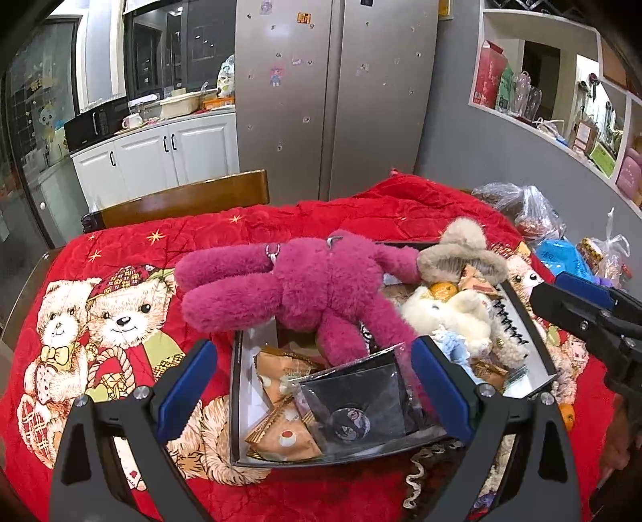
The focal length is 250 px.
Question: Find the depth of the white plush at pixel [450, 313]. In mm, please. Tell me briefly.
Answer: I'd say 177 millimetres.

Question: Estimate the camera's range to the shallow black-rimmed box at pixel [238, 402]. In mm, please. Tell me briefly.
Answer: 153 millimetres, roughly.

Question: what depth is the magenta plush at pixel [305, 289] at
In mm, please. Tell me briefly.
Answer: It's about 167 millimetres away.

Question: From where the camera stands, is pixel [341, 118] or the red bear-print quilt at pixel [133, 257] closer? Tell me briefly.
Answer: The red bear-print quilt at pixel [133, 257] is in front.

